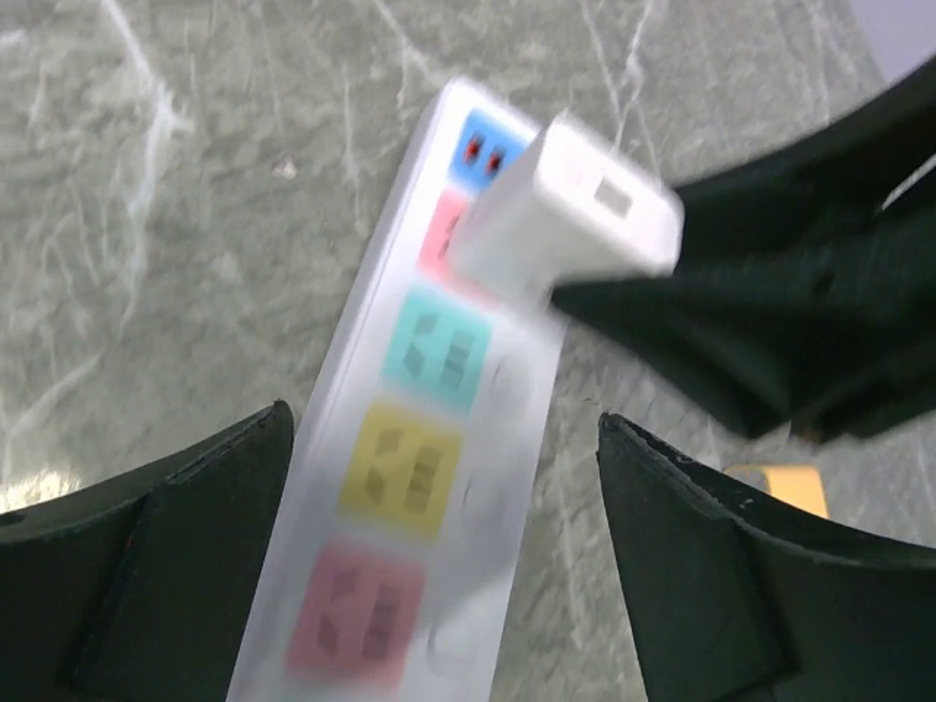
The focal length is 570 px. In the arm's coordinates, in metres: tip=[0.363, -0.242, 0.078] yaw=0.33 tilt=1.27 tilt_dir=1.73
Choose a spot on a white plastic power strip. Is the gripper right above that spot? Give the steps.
White plastic power strip: pixel (382, 598)
Where the gripper would land: (395, 442)
Gap right in the picture ≈ -0.001 m
Gap up in the picture ≈ -0.045 m
Picture right, in the arm's axes = (cos(yaw), sin(yaw)) = (cos(0.33), sin(0.33)) = (0.946, 0.324)
Picture up, in the arm's axes = (-sin(yaw), cos(yaw)) = (-0.324, 0.946)
Move = gap right · picture right + gap up · picture up = -0.001 · (0.946, 0.324) + (-0.045) · (-0.324, 0.946) = (0.014, -0.043) m
New position = tip + move = (0.363, -0.242) + (0.014, -0.043) = (0.377, -0.285) m
Distance to move = √(0.014² + (-0.043)²) = 0.045 m
Lined up (within 0.02 m)? 0.045 ≥ 0.02, so no
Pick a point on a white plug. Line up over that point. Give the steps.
White plug: pixel (574, 212)
Where the gripper would land: (395, 442)
Gap right in the picture ≈ 0.026 m
Gap up in the picture ≈ 0.058 m
Picture right, in the arm's axes = (cos(yaw), sin(yaw)) = (cos(0.33), sin(0.33)) = (0.946, 0.324)
Picture up, in the arm's axes = (-sin(yaw), cos(yaw)) = (-0.324, 0.946)
Move = gap right · picture right + gap up · picture up = 0.026 · (0.946, 0.324) + 0.058 · (-0.324, 0.946) = (0.006, 0.063) m
New position = tip + move = (0.363, -0.242) + (0.006, 0.063) = (0.369, -0.179) m
Distance to move = √(0.006² + 0.063²) = 0.063 m
Already lined up (within 0.02 m)? 0.063 ≥ 0.02, so no
